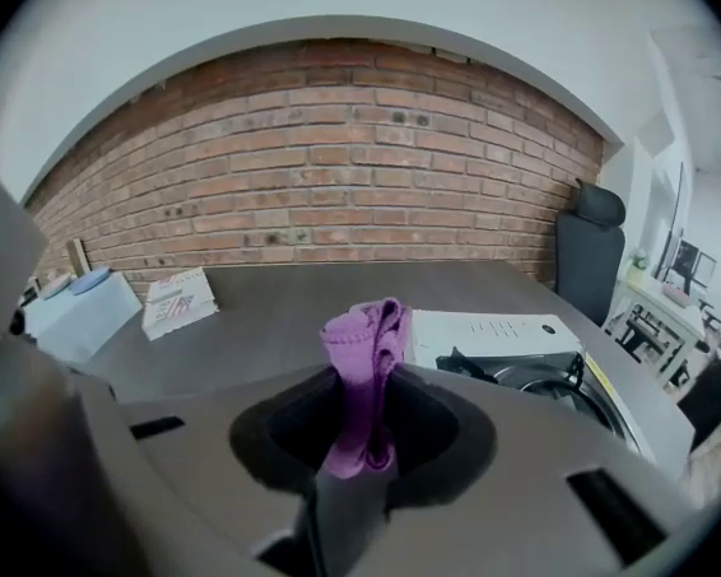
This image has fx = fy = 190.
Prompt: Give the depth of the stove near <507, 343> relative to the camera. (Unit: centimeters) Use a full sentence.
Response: Relative to the camera, the stove near <507, 343> sits at a depth of 20.5 centimeters.

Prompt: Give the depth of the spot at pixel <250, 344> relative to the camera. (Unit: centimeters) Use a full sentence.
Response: Relative to the camera, the spot at pixel <250, 344> sits at a depth of 31.7 centimeters.

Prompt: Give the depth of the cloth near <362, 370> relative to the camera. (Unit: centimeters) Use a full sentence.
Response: Relative to the camera, the cloth near <362, 370> sits at a depth of 9.3 centimeters.

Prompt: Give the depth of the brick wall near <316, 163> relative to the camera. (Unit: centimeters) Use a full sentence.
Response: Relative to the camera, the brick wall near <316, 163> sits at a depth of 47.0 centimeters.

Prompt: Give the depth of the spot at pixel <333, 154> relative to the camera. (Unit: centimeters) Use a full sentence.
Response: Relative to the camera, the spot at pixel <333, 154> sits at a depth of 46.1 centimeters.

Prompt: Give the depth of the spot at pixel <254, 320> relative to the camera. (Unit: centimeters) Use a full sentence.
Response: Relative to the camera, the spot at pixel <254, 320> sits at a depth of 37.4 centimeters.

